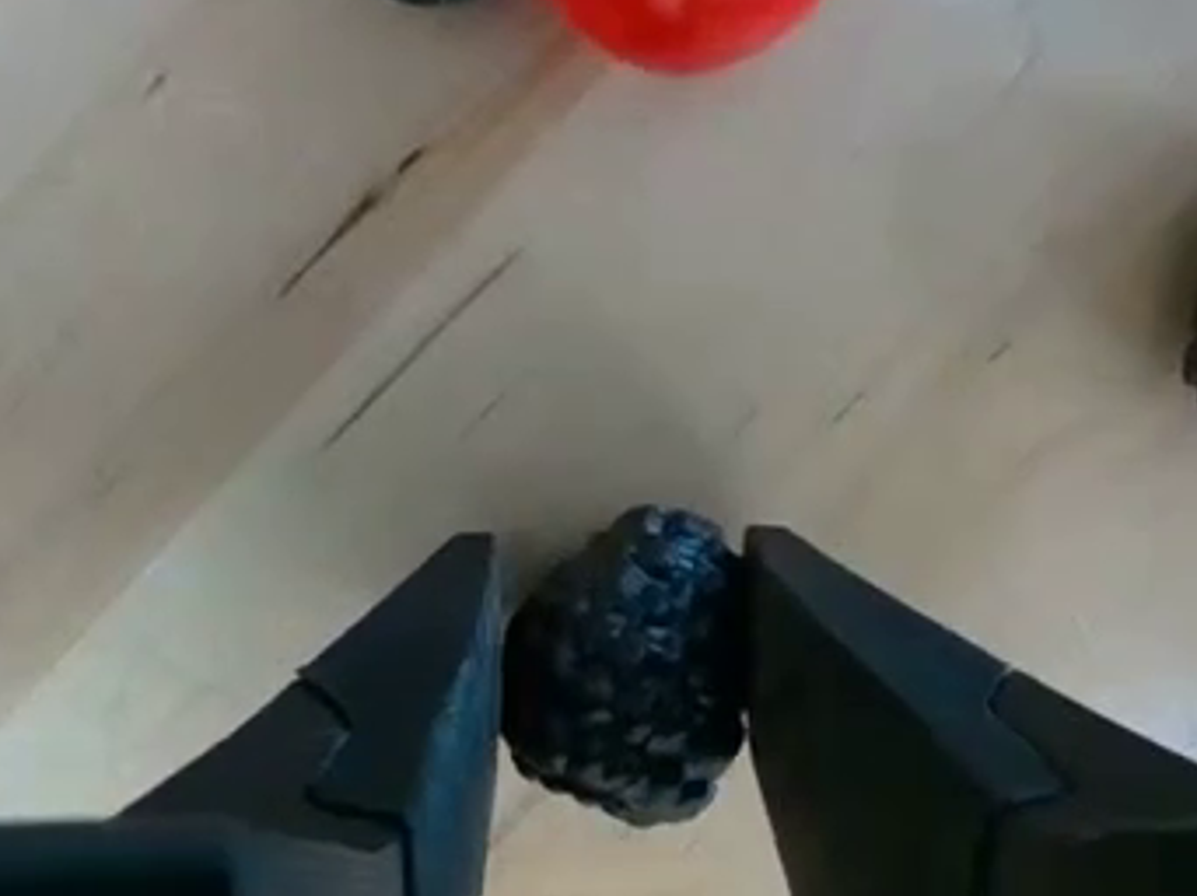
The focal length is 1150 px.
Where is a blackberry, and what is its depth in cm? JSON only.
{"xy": [624, 663], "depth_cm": 9.8}
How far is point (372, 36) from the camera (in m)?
0.098
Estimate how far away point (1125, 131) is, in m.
0.106
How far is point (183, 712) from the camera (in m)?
0.111
